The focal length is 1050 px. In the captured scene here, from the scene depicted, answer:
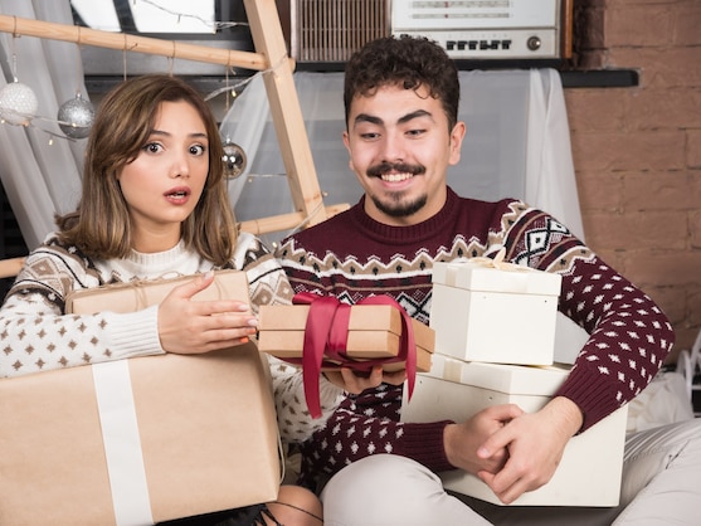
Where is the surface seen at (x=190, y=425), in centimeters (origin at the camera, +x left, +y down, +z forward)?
(19, 19, 124)

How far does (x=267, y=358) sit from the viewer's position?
4.59ft

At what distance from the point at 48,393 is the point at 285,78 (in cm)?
111

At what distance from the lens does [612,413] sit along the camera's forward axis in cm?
140

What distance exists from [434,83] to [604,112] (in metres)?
1.11

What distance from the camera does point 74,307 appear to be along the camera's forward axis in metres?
1.31

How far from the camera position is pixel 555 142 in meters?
2.53

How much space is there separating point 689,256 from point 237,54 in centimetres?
128

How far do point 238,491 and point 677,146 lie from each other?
1.79 metres

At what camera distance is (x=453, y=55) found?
2582 millimetres

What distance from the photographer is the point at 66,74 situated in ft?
7.75

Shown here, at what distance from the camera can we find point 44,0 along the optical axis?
93.0 inches

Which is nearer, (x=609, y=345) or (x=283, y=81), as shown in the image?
(x=609, y=345)

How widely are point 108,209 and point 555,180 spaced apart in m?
1.31

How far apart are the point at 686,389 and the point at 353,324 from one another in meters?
1.56

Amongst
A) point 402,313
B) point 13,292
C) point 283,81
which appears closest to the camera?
point 402,313

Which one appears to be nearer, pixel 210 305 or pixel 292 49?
pixel 210 305

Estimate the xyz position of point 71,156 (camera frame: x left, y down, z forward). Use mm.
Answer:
(621, -237, 2337)

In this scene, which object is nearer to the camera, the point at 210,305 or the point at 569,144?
the point at 210,305

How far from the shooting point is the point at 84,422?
121cm

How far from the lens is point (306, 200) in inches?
85.5

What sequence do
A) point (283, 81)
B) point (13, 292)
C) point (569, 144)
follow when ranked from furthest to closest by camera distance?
point (569, 144), point (283, 81), point (13, 292)

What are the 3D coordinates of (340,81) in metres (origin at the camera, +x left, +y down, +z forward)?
(0.02, -0.43, 2.51)
